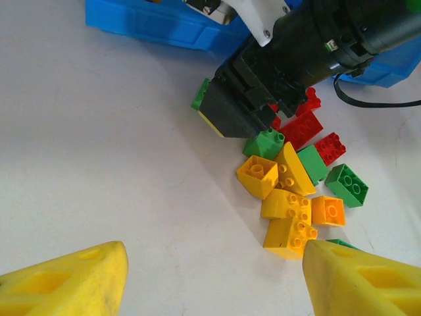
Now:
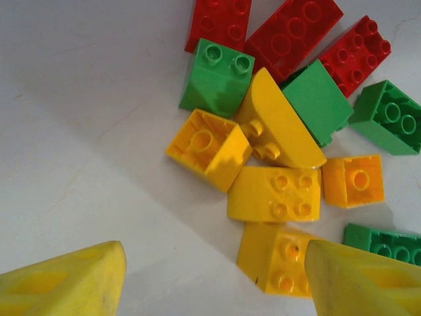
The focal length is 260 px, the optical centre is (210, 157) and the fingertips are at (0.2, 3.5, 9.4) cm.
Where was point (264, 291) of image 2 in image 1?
[286, 247]
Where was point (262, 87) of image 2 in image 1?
[288, 149]
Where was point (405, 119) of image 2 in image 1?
[354, 186]
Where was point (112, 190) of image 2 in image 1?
[206, 186]
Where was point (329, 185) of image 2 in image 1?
[315, 211]
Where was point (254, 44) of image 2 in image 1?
[283, 131]
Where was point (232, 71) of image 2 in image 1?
[275, 139]
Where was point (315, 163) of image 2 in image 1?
[311, 192]
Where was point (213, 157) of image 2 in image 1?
[264, 176]
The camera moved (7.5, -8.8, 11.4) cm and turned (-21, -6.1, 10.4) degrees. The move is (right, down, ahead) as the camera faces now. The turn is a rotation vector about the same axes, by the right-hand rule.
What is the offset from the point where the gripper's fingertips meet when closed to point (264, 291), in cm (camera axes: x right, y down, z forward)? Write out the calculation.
Match in image 1: (286, 247)
Lens distortion: small
Without the rotation = (286, 247) rotated by (21, 6.1, -10.4) degrees = (319, 133)
Disparity in y = 133 - 291 = -158 px
Pixels from centre = 133 - 157 = -24 px
Depth = (focal length * move down - pixels from centre * move ahead) / disparity = (260 * (-8.8) - (-24) * 11.4) / (-158) = (-2288 - (-273.6)) / (-158) = -2014.4 / (-158) = 12.7 cm
Right of the camera = (x - centre x) * depth / focal length = (264 - 210) * 12.7 / 260 = 2.6 cm
Down from the camera = (y - centre y) * depth / focal length = (291 - 157) * 12.7 / 260 = 6.5 cm
Offset = (right, down, depth) - fingertips = (2.6, 6.5, 12.7) - (0.2, 3.5, 9.4) = (2.4, 3.0, 3.3) cm
Between the fingers? no
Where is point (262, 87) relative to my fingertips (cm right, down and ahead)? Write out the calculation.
Match in image 1: (288, 149)
Lens distortion: small
Without the rotation = (288, 149) rotated by (21, 6.1, -10.4) degrees = (316, 26)
Disparity in y = 26 - 87 = -61 px
Pixels from centre = 26 - 157 = -131 px
Depth = (focal length * move down - pixels from centre * move ahead) / disparity = (260 * (-8.8) - (-131) * 11.4) / (-61) = (-2288 - (-1493.4)) / (-61) = -794.6 / (-61) = 13.0 cm
Right of the camera = (x - centre x) * depth / focal length = (262 - 210) * 13.0 / 260 = 2.6 cm
Down from the camera = (y - centre y) * depth / focal length = (87 - 157) * 13.0 / 260 = -3.5 cm
Offset = (right, down, depth) - fingertips = (2.6, -3.5, 13.0) - (0.2, 3.5, 9.4) = (2.4, -7.0, 3.6) cm
Between the fingers? no
